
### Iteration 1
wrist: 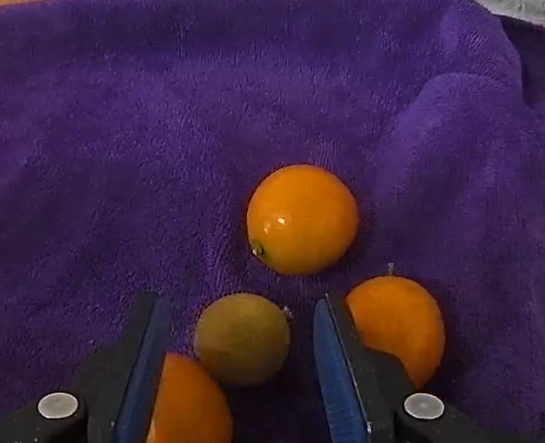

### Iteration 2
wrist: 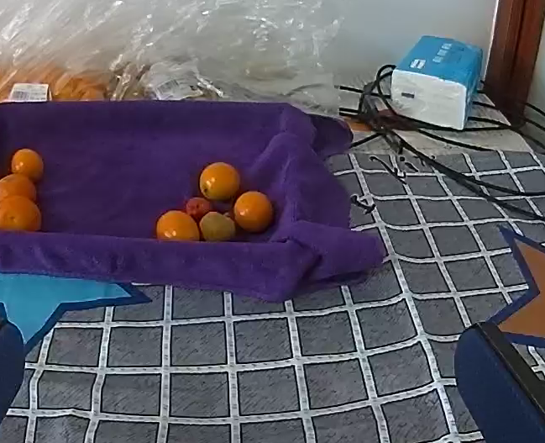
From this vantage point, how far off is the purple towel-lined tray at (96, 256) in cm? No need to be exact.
about 36 centimeters
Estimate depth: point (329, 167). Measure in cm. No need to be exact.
about 48 centimeters
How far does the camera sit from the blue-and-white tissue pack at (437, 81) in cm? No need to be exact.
about 53 centimeters
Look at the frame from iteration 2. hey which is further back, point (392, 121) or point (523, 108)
point (523, 108)
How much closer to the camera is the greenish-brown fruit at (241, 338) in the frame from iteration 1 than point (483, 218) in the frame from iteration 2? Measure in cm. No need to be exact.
30 centimeters
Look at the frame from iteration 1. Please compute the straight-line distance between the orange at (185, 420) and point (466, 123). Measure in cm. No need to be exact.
about 12 centimeters
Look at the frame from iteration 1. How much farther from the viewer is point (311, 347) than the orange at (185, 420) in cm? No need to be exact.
about 3 centimeters
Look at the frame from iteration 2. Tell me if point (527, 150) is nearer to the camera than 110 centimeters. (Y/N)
Y
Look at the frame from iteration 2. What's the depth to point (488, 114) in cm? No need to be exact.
about 59 centimeters
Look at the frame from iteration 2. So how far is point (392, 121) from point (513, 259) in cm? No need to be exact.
about 23 centimeters
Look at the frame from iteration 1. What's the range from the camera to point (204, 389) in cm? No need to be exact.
about 12 centimeters
